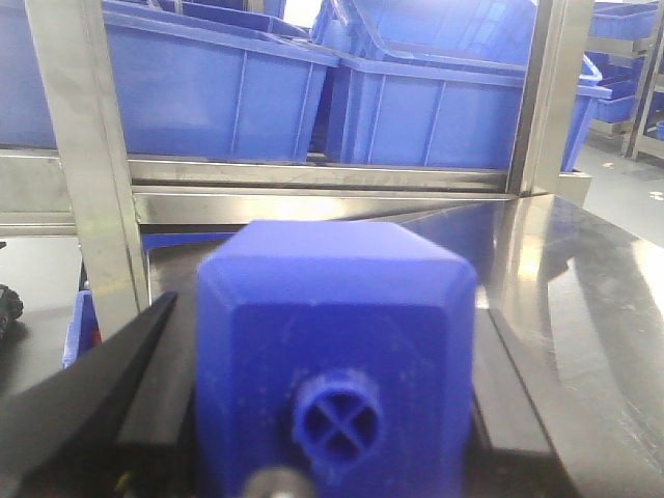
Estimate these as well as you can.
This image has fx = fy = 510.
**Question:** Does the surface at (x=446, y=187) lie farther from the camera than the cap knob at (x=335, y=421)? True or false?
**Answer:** true

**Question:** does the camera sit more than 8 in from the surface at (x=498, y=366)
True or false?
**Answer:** false

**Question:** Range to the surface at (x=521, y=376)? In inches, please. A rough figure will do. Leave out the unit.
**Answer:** 3

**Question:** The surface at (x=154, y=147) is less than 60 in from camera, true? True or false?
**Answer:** true

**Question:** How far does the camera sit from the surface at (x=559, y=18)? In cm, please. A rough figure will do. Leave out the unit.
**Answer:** 69

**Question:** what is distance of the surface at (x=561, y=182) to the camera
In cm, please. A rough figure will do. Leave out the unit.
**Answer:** 87

